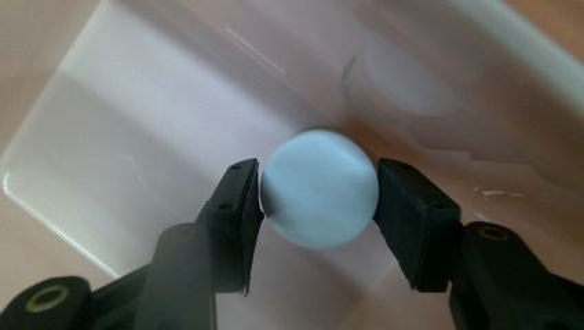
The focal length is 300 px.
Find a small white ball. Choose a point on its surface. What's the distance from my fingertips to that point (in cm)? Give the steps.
Where the fingertips would meet: at (314, 187), depth ≈ 11.2 cm
Small white ball: at (318, 187), depth ≈ 9.0 cm
Forward = object depth - fingertip depth = 9.0 - 11.2 = -2.2 cm
Right of the fingertips ≈ -0.1 cm
Down from the fingertips ≈ -0.2 cm
Distance = sqrt(forward^2 + right^2 + down^2) = sqrt((-2.2)^2 + (-0.1)^2 + (-0.2)^2) = 2.2 cm
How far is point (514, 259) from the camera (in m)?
0.061
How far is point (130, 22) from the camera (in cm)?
15.3
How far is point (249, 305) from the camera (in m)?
0.167
